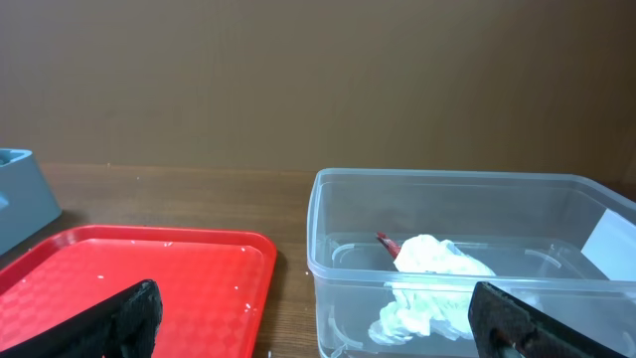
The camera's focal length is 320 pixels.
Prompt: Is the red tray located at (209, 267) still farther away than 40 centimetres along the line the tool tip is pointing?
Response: no

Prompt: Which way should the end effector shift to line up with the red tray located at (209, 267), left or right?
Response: left

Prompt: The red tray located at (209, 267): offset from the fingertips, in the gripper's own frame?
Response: left: 12.7 centimetres, down: 18.3 centimetres, forward: 23.1 centimetres

